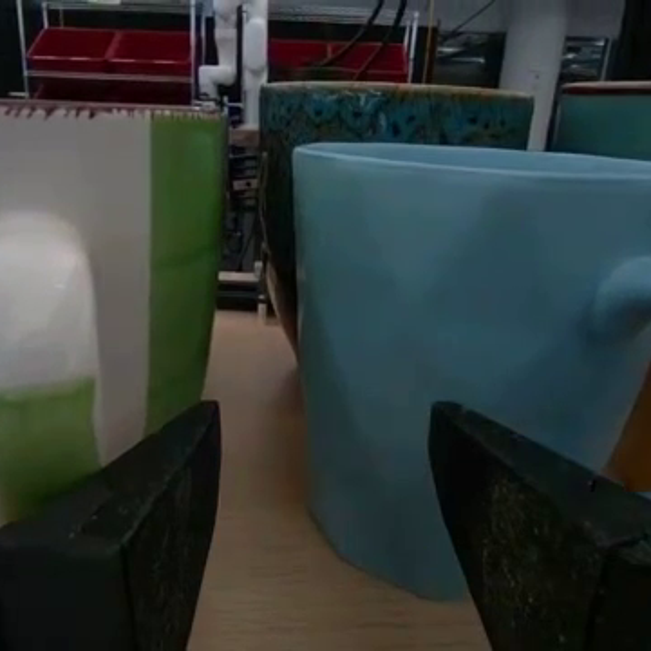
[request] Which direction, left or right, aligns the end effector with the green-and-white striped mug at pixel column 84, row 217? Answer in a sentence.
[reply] For alignment with the green-and-white striped mug at pixel column 84, row 217, the direction of travel is left.
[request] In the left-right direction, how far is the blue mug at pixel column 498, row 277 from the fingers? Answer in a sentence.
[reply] Laterally, the blue mug at pixel column 498, row 277 lies away from the gripper tips by 1 inch right.
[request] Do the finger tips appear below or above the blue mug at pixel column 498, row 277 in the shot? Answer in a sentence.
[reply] In the shot, the finger tips are below the blue mug at pixel column 498, row 277.
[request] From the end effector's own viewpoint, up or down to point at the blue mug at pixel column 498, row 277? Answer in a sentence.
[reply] Per the wrist feed, pointing the jaws at the blue mug at pixel column 498, row 277 needs a move up.
